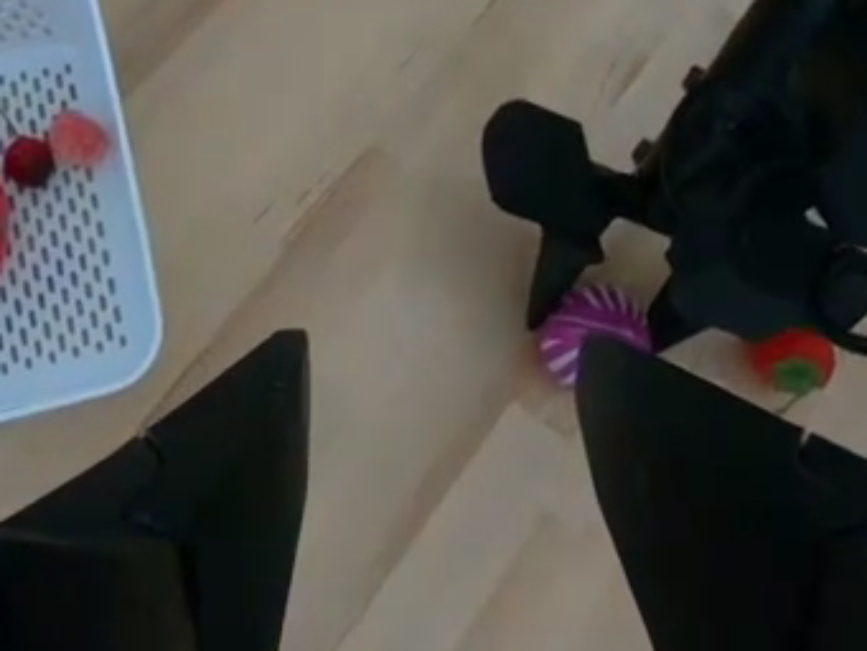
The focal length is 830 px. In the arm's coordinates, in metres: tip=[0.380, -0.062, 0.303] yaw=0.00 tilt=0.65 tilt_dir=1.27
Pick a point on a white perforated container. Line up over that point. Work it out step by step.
White perforated container: pixel (72, 303)
Spot straight below the gripper: (251, 438)
Error right in the image: about -0.087 m
Error up in the image: about 0.061 m
Image right, in the arm's axes = (cos(yaw), sin(yaw)) = (cos(0.00), sin(0.00)) = (1.000, 0.000)
Image up, in the arm's axes = (-sin(yaw), cos(yaw)) = (0.000, 1.000)
Move = error right * image right + error up * image up = -0.087 * (1.000, 0.000) + 0.061 * (0.000, 1.000) = (-0.087, 0.061) m
Target = tip + move = (0.380, -0.062) + (-0.087, 0.061) = (0.293, -0.001) m
Distance to move = sqrt((-0.087)^2 + 0.061^2) = 0.106 m
Lined up before moving (within 0.02 m)? 0.106 >= 0.02, so no
